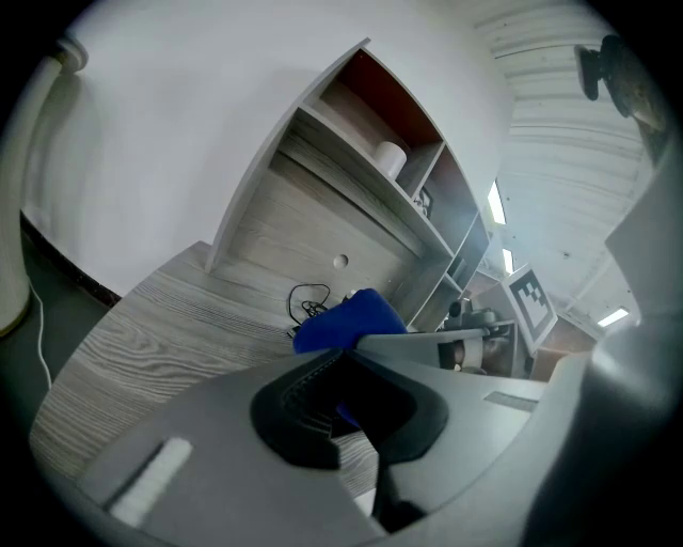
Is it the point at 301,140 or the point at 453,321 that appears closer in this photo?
the point at 453,321

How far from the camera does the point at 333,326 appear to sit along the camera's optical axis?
0.136 metres

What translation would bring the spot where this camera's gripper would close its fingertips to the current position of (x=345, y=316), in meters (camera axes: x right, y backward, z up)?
(-0.004, -0.035, 0.012)

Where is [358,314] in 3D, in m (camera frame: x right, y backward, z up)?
(0.016, -0.147, -0.040)

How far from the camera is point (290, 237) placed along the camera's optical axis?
0.418 metres

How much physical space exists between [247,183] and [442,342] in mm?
319

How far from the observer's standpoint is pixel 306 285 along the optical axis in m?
0.483

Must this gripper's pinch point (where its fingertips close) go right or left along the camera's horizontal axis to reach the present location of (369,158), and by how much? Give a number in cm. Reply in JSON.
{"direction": "right", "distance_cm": 4.9}

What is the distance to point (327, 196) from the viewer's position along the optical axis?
1.336 ft

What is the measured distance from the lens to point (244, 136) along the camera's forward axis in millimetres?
278

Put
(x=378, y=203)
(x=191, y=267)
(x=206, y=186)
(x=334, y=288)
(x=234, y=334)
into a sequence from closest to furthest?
1. (x=234, y=334)
2. (x=191, y=267)
3. (x=206, y=186)
4. (x=378, y=203)
5. (x=334, y=288)

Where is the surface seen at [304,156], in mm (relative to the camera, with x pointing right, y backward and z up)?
(-85, -330, 274)

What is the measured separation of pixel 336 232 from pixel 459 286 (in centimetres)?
64.1

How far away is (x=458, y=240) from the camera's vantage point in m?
0.510

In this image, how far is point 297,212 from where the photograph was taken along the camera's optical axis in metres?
0.397

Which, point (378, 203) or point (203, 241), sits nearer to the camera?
point (203, 241)

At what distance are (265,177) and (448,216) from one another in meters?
0.672

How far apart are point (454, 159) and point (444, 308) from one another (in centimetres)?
63.3

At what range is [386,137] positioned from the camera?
387 mm

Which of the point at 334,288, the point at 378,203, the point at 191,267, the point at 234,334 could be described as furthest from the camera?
the point at 334,288

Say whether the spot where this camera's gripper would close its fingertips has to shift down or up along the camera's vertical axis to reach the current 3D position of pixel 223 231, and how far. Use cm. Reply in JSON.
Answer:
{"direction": "up", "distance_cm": 12.2}

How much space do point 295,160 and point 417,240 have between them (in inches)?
19.09

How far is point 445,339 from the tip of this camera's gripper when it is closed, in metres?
0.069

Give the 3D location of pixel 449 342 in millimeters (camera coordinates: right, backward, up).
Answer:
(79, -98, -51)

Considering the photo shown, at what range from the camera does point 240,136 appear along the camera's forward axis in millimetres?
275

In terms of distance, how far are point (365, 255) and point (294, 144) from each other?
0.381m

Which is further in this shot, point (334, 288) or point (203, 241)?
point (334, 288)
